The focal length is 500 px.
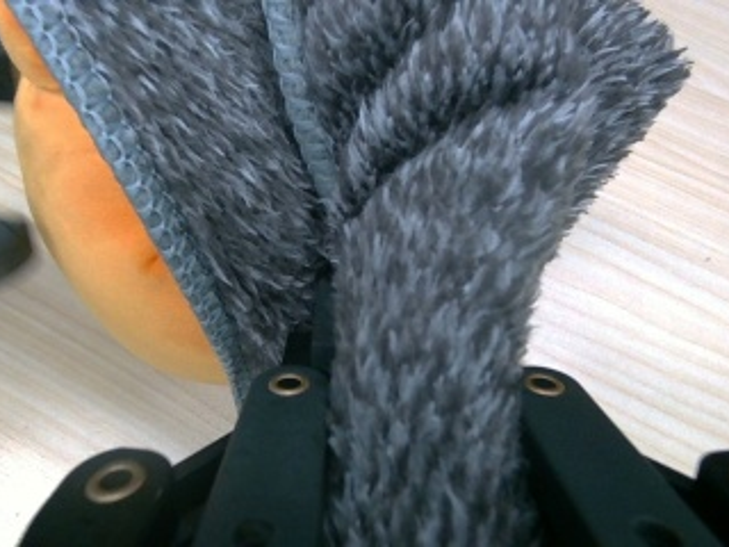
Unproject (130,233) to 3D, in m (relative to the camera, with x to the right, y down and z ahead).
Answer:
(-0.045, -0.008, 0.093)

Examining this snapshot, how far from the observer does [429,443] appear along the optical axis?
66 mm

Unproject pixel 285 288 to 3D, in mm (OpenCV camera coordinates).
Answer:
(-16, 3, 99)

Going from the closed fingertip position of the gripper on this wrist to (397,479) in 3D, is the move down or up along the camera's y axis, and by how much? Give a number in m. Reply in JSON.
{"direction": "down", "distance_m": 0.020}

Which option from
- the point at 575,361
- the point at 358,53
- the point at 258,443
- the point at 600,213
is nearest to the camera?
the point at 258,443

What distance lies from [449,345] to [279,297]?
0.04 m

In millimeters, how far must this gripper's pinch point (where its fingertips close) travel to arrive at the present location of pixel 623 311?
147

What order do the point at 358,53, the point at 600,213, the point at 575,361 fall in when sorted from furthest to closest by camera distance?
1. the point at 600,213
2. the point at 575,361
3. the point at 358,53

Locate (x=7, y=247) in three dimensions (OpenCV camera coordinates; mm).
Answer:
(-78, -6, 105)

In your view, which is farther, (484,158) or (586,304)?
(586,304)

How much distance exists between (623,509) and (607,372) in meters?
0.17

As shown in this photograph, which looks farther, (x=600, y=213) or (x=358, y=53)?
(x=600, y=213)

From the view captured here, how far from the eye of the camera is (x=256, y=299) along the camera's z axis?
0.321 feet

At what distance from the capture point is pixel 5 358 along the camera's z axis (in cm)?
19.0

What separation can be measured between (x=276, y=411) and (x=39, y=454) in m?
0.16

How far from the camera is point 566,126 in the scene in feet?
0.26

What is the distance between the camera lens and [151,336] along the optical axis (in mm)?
110

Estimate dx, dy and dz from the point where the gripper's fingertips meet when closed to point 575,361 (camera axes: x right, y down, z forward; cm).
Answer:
(8.1, 2.9, 9.3)

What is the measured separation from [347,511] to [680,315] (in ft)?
0.68

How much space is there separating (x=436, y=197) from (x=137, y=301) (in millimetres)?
66

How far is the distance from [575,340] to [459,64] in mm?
158

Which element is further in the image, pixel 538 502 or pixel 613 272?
pixel 613 272

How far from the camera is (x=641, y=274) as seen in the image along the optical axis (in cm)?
22.2

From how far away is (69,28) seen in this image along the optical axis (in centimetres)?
7.3

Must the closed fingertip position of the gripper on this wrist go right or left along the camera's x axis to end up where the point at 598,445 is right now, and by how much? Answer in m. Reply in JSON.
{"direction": "right", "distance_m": 0.025}

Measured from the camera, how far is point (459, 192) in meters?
0.08

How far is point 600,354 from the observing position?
20.7 centimetres
